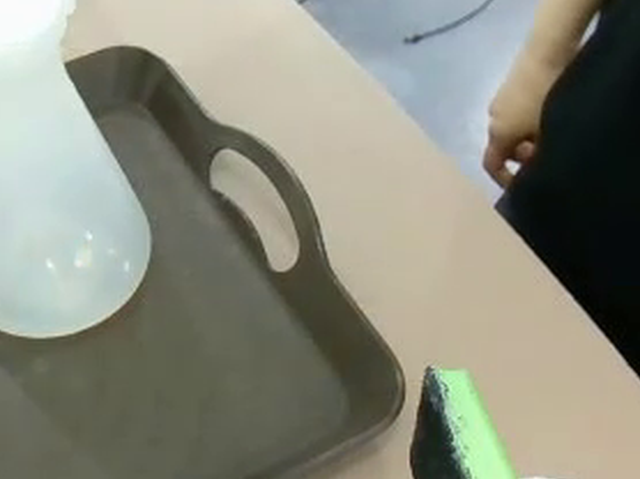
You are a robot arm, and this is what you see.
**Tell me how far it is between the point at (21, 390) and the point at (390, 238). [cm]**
20.9 centimetres.

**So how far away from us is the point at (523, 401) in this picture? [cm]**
40.4 centimetres.

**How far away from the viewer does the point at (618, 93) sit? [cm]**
45.5 centimetres.

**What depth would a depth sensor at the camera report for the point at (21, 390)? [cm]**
37.4 centimetres.

